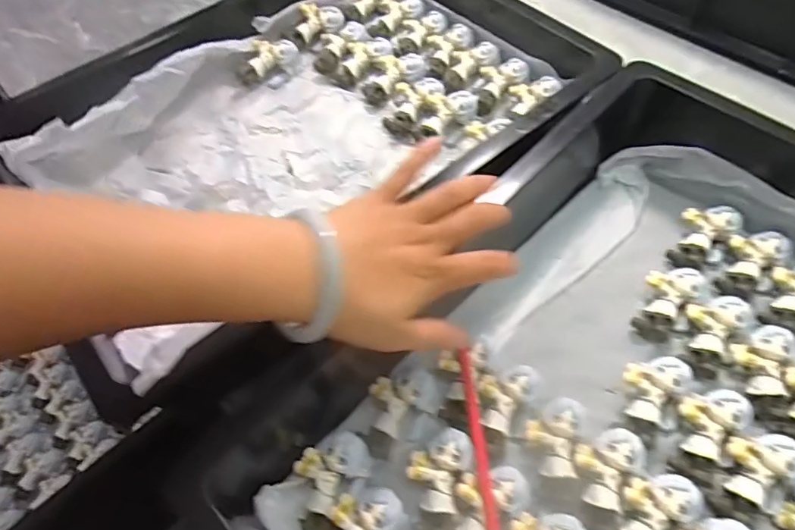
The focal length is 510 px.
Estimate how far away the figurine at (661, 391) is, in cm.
34.2
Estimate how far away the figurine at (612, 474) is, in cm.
31.5
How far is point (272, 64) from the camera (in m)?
0.48
